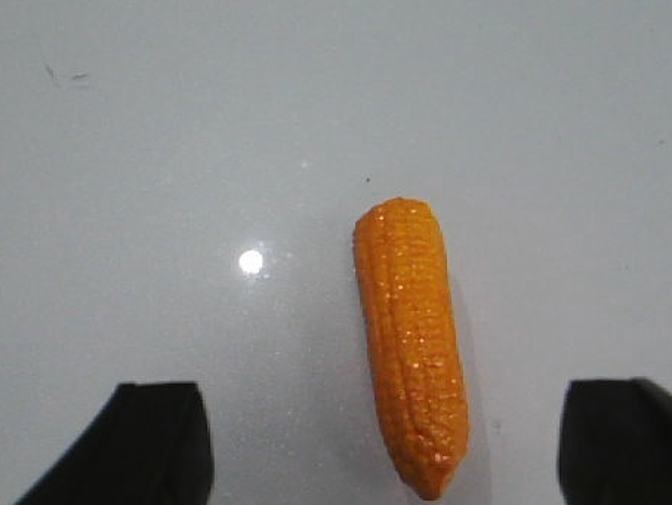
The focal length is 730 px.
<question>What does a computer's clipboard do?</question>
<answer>It temporarily holds data you have copied or cut so that you can paste it somewhere else.</answer>
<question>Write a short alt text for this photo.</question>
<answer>A toy-like orange corn cob lies on a plain grey surface between two dark gripper fingers.</answer>
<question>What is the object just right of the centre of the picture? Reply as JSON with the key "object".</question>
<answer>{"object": "corn cob"}</answer>
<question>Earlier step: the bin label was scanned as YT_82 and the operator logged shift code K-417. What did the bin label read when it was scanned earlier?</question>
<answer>The bin label read YT_82.</answer>
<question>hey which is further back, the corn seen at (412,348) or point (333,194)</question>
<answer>Point (333,194).</answer>
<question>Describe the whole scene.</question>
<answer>A single orange corn cob with rows of kernels rests on a smooth, pale grey surface. Two dark, blurry gripper fingers show at the lower left and lower right corners. A bright spot of light reflects off the surface to the left of the cob.</answer>
